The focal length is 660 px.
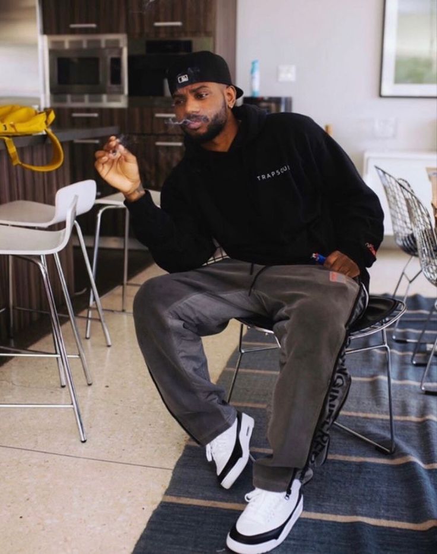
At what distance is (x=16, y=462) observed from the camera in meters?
2.05

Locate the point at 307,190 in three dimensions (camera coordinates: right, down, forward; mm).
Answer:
(278, -270, 2078)

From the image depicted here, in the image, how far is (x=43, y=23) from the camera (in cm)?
488

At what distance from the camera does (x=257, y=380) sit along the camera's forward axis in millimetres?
2668

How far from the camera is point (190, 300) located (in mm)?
1946

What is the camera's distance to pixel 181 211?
2158mm

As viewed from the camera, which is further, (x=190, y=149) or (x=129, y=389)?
(x=129, y=389)

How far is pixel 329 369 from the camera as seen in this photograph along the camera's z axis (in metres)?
1.68

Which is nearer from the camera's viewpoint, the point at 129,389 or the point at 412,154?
the point at 129,389

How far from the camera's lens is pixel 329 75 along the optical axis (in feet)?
16.5

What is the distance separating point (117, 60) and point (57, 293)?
6.68 ft

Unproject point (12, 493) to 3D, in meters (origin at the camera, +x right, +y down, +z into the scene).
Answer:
(-0.58, 0.61, 1.88)

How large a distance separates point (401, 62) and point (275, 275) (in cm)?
352

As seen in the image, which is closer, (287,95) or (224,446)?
(224,446)

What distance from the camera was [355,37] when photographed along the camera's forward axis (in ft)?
16.2

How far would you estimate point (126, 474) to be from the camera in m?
1.99

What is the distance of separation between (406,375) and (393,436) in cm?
67

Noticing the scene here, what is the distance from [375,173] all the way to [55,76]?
8.12ft

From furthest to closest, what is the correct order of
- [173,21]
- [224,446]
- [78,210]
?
1. [173,21]
2. [78,210]
3. [224,446]

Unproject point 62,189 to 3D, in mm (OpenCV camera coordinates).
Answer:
(-563, -317, 2402)

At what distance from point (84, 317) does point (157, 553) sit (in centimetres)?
193

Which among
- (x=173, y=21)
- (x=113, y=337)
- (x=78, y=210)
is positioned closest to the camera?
(x=78, y=210)

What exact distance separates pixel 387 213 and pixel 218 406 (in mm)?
3190
